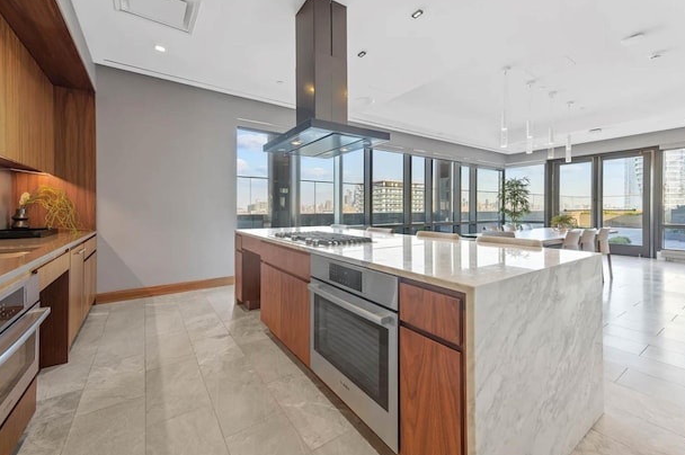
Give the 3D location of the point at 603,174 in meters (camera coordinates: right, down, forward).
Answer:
(6.37, -1.31, 7.65)

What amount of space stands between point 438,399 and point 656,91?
19.8 ft

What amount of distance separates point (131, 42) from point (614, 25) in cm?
457

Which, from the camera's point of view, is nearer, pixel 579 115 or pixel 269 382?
pixel 269 382

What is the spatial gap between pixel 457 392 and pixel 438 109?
5.36 meters

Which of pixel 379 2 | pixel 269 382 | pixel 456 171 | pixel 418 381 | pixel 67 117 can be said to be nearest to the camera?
pixel 418 381

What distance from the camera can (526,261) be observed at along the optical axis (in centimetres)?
142

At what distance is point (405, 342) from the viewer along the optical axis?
1229mm

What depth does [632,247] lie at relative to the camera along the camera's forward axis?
7.28m

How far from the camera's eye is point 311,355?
76.7 inches

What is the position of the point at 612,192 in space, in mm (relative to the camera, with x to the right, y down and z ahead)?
(6486, -857, 7531)

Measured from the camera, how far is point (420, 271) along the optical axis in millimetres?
1185

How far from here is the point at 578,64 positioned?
12.1ft

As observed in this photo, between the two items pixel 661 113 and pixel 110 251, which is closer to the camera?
pixel 110 251

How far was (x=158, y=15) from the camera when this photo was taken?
8.58ft

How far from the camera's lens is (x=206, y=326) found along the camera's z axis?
2922 mm

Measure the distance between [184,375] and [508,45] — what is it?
13.5 feet

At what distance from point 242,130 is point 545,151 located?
7.82 meters

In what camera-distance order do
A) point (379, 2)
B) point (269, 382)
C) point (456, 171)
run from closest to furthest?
point (269, 382), point (379, 2), point (456, 171)

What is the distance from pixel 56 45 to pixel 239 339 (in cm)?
280

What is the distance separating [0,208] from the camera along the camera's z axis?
8.75ft

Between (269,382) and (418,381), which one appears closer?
(418,381)

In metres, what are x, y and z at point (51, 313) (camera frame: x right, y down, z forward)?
(-2.05, 0.60, 2.19)
